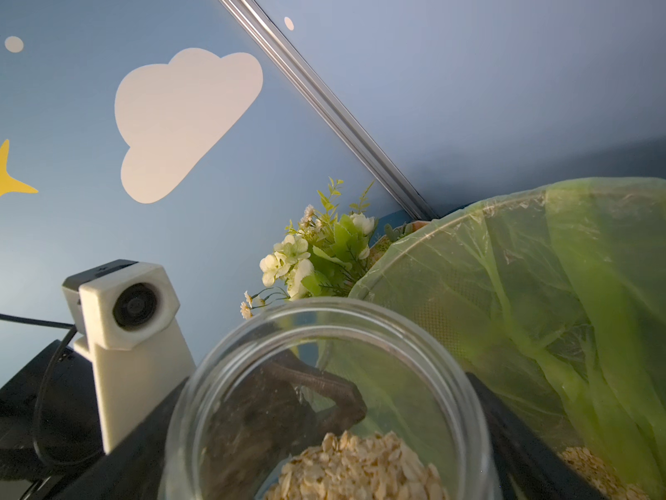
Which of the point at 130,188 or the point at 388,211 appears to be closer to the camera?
the point at 130,188

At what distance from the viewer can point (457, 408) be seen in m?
0.08

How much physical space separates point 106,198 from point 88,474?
1.625ft

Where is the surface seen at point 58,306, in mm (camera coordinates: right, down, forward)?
(-435, 82, 426)

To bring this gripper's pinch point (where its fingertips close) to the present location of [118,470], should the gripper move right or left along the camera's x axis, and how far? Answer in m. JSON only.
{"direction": "left", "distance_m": 0.042}

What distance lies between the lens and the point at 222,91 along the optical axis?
1.521 ft

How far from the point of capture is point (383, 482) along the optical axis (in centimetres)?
7.5

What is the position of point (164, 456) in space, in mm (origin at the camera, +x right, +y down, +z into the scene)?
(-43, 49, 71)

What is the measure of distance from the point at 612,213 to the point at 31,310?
0.68 m

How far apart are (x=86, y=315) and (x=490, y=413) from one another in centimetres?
16.0

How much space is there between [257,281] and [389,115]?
1.192 feet

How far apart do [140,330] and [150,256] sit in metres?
0.40

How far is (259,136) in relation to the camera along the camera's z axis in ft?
1.63

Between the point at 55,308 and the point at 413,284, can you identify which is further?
the point at 55,308

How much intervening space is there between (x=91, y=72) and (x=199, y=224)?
0.856ft

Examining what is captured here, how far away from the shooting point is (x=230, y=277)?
0.51 meters

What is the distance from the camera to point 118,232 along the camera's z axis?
44.0cm

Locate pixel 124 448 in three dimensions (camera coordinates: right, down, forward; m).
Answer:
(-0.049, 0.043, 0.065)

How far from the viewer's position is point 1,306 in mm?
400

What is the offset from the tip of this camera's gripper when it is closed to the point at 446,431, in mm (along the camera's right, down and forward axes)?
(36, 1, -15)

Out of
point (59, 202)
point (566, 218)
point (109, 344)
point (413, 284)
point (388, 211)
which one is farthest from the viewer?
point (388, 211)

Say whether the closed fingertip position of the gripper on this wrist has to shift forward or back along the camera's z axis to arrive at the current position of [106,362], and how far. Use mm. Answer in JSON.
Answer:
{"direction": "forward", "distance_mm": 26}

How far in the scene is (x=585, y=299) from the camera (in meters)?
0.20

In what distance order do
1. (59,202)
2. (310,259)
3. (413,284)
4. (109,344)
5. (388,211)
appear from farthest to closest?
(388,211) > (59,202) > (310,259) > (413,284) > (109,344)

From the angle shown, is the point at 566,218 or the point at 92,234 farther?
the point at 92,234

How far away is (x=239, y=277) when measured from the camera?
0.52 metres

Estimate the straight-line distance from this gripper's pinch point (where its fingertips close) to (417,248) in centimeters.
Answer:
17.9
